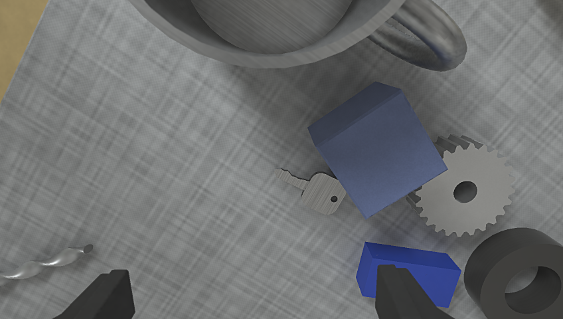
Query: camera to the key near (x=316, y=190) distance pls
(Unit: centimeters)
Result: around 20.3 centimetres
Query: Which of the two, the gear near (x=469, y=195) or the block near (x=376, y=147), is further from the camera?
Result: the gear
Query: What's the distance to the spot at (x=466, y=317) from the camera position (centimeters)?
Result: around 23.3 centimetres
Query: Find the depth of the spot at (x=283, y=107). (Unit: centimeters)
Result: around 19.3 centimetres
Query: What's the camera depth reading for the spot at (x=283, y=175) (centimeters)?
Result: around 20.1 centimetres
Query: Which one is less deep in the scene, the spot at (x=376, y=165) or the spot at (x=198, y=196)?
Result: the spot at (x=376, y=165)
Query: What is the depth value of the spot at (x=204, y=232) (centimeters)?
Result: around 21.3 centimetres
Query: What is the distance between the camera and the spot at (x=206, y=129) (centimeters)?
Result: around 19.5 centimetres
